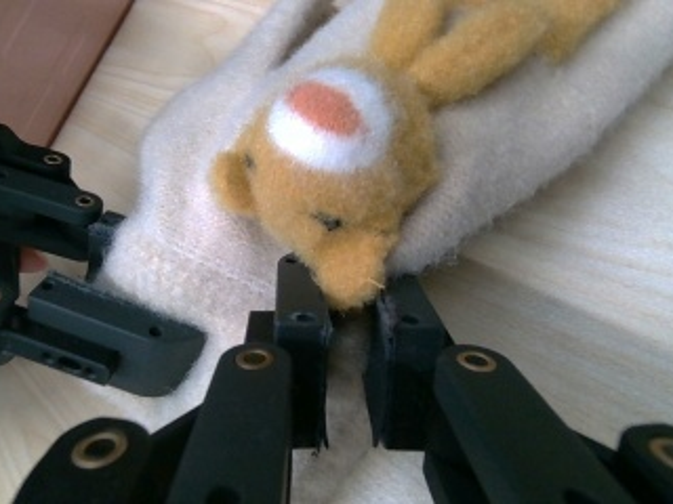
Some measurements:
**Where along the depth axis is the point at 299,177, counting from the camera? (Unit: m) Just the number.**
0.079

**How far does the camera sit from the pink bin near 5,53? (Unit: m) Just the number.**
0.191

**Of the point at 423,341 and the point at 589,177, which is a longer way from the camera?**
point at 589,177

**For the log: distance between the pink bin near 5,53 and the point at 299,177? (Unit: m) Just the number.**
0.197

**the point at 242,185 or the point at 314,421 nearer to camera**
point at 314,421

